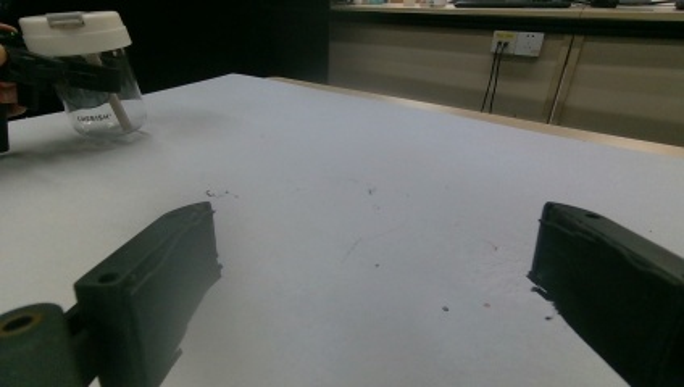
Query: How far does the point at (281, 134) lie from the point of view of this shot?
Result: 0.395 m from the camera.
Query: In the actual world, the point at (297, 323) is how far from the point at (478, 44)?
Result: Around 1.454 m.
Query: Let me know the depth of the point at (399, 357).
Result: About 0.157 m.
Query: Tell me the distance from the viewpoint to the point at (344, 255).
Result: 0.217 m from the camera.
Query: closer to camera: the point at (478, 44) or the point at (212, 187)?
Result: Going with the point at (212, 187).
